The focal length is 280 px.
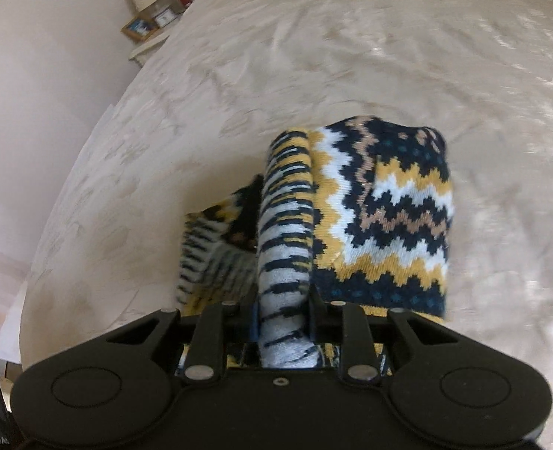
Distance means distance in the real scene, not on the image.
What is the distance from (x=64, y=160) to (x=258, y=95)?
118.2cm

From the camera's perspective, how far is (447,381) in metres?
0.045

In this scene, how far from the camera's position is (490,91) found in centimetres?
23.8

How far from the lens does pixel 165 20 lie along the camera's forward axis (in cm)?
111.4

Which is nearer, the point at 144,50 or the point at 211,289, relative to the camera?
the point at 211,289

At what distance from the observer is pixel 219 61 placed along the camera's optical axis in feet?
1.611

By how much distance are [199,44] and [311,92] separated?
45.4 cm

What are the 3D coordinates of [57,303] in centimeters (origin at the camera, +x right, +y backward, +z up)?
(-40.9, -37.5, -14.1)

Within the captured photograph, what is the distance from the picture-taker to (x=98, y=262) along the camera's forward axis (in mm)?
364

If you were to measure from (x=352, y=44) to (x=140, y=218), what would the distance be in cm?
42.9

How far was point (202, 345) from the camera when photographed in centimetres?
6.7

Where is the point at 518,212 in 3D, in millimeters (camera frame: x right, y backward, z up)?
(228, -185, 14)

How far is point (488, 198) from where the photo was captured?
0.204 metres

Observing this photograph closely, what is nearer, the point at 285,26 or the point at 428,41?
the point at 428,41

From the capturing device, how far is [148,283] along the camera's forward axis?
0.310 metres

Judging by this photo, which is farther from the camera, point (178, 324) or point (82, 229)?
point (82, 229)

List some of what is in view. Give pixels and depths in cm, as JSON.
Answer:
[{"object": "embroidered bedspread", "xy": [390, 58], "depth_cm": 32.4}]

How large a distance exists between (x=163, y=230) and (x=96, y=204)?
21.7cm
